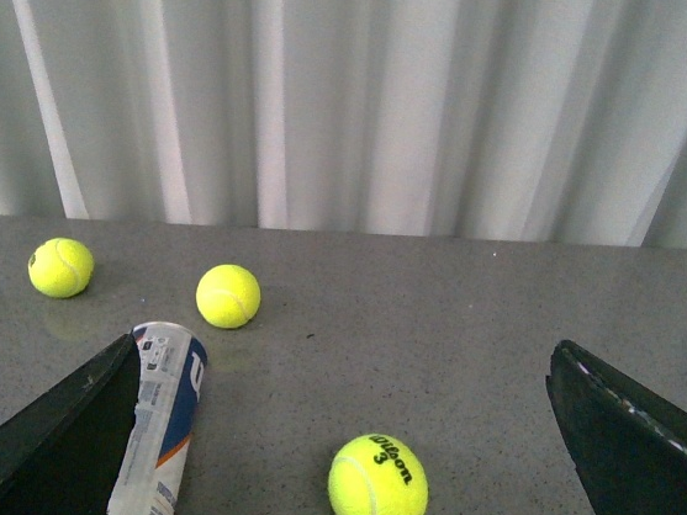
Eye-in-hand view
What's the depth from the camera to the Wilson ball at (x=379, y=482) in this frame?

30.7 cm

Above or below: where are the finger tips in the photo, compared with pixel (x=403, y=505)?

Above

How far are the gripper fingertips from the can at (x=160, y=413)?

28.9 cm

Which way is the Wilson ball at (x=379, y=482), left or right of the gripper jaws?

Right

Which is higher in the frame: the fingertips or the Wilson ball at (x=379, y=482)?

The fingertips

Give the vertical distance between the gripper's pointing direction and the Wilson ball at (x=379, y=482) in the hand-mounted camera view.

Down: 21.5 cm

